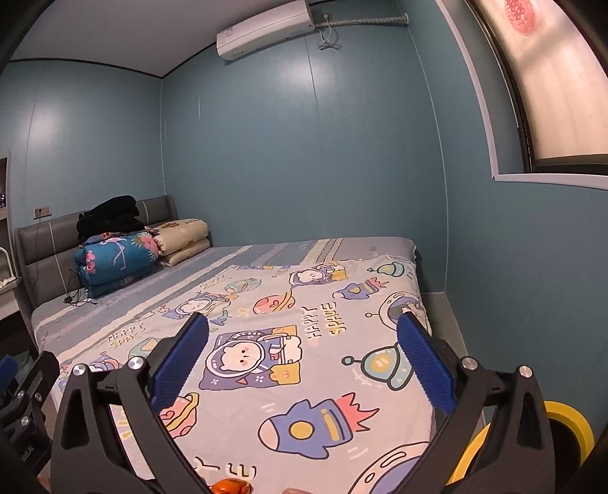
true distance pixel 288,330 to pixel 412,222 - 1.28 meters
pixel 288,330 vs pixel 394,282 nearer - Pixel 288,330
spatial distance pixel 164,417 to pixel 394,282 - 0.86 meters
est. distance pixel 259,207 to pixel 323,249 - 0.73 meters
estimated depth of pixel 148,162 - 2.06 meters
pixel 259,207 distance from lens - 1.93 meters
